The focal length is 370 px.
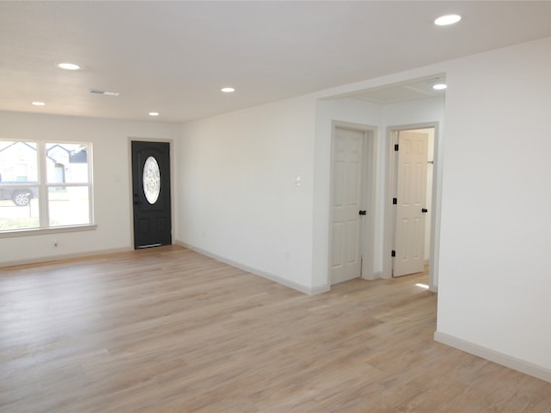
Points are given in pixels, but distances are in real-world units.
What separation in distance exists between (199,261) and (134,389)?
3.75 meters

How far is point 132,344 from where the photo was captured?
3318mm

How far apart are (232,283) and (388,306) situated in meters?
2.05

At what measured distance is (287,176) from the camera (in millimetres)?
4960

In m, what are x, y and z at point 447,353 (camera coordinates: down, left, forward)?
(1.26, -1.47, 3.24)

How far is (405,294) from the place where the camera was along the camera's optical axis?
15.8 ft

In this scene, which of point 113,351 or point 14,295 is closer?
point 113,351

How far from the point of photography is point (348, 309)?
167 inches

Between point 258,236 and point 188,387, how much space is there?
9.75 ft

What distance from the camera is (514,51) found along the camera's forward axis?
2864 mm

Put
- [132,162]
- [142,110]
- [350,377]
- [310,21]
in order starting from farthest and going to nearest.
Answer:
[132,162], [142,110], [350,377], [310,21]

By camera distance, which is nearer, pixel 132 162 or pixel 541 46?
pixel 541 46

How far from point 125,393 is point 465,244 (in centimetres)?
291

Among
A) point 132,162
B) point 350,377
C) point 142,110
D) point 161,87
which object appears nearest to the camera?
point 350,377

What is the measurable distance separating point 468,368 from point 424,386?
0.51 meters

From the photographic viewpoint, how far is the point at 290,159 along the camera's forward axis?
16.0ft

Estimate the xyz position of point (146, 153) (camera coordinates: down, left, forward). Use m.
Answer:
(-1.06, 2.56, 7.35)

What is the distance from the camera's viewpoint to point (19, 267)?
5.87 m

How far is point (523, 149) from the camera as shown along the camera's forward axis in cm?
285

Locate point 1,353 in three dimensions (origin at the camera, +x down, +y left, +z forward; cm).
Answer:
(125, 233, 310)

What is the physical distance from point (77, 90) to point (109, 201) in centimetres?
299

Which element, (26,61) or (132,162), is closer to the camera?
(26,61)

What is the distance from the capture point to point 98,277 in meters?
5.38
